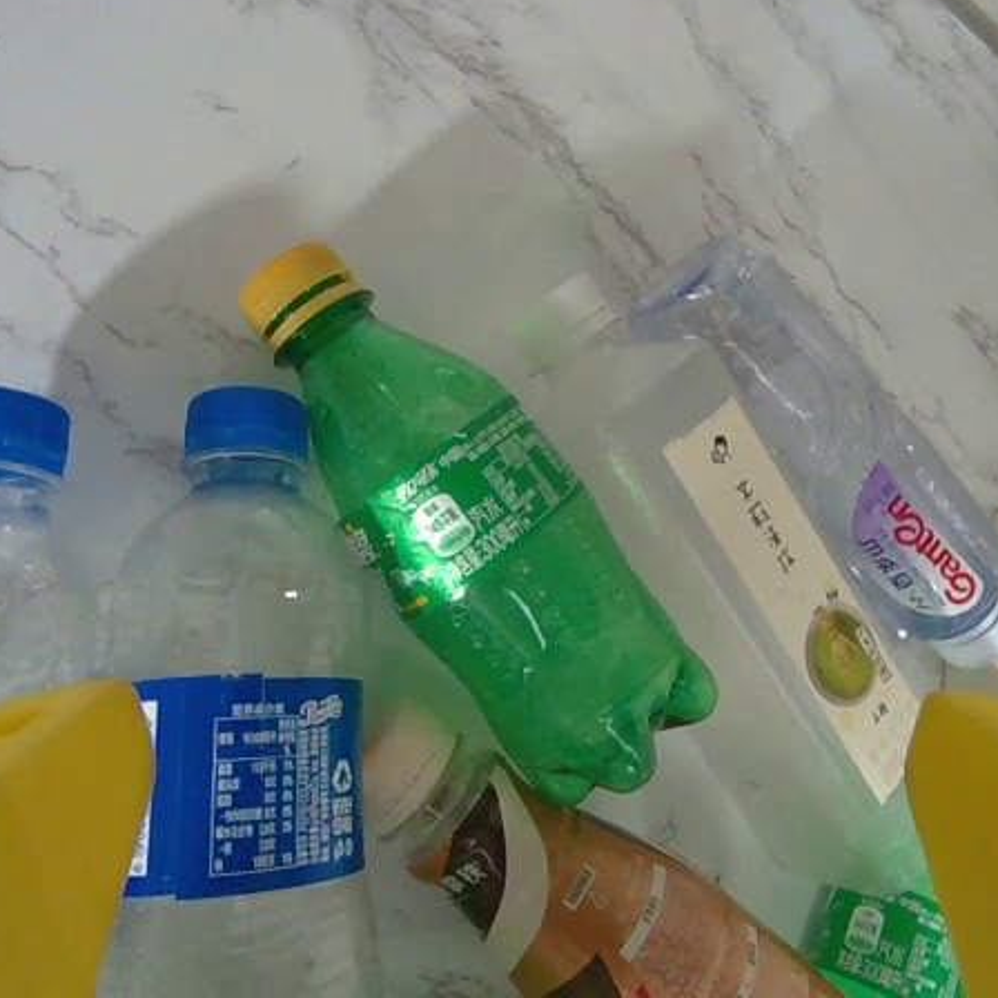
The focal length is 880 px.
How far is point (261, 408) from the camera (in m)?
0.213
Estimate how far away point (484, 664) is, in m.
0.215
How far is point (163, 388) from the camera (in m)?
0.237
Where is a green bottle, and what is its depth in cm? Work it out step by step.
Pixel: (482, 553)
Endpoints: (288, 250), (647, 779)
Size in the image = √((647 - 288)² + (779 - 250)²) = 639 px
Real size ≈ 16.1 cm
Distance = focal length · real size / size in the image = 880 · 16.1 / 639 = 22.2 cm
